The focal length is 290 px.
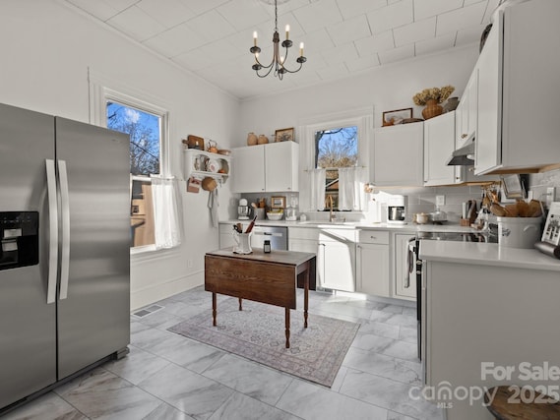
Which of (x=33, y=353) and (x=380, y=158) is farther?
(x=380, y=158)

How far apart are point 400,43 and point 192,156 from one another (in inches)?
111

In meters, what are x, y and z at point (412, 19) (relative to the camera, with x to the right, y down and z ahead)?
(1.30, -1.87, 2.87)

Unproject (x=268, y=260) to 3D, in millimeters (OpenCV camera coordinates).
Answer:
(-102, 414, 2349)

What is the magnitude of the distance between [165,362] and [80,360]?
56cm

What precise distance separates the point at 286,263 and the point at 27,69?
262 centimetres

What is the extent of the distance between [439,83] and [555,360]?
10.4 ft

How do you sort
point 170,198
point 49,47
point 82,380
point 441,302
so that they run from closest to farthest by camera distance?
point 441,302
point 82,380
point 49,47
point 170,198

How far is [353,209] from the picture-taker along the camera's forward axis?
4070 millimetres

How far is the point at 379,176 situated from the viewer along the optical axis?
11.7 feet

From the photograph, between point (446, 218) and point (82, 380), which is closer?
point (82, 380)

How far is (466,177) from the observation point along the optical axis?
300 centimetres

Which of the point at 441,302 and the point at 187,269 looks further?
the point at 187,269

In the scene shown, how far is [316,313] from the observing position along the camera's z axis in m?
3.11

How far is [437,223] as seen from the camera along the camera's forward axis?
3.46m

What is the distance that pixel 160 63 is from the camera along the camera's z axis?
342cm

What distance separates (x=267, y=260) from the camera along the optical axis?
7.71 feet

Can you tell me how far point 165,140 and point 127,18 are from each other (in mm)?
1283

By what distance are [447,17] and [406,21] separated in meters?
0.37

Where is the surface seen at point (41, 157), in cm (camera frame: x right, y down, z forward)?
(-142, -31, 164)

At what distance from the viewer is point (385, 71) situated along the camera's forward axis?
3.82 metres

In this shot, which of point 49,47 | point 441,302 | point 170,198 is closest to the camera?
point 441,302

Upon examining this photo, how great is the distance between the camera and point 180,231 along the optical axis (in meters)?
3.65
